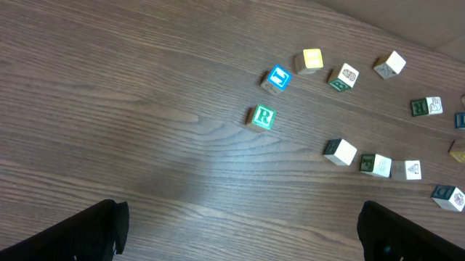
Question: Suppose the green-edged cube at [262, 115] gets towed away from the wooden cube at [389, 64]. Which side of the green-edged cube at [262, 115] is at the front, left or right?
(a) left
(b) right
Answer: a

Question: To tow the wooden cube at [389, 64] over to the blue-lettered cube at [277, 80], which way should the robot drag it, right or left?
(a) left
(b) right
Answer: a

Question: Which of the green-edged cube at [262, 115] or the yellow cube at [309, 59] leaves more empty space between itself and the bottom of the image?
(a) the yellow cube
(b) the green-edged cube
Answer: a

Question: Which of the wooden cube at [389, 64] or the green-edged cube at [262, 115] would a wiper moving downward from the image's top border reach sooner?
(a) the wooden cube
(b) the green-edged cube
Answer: a

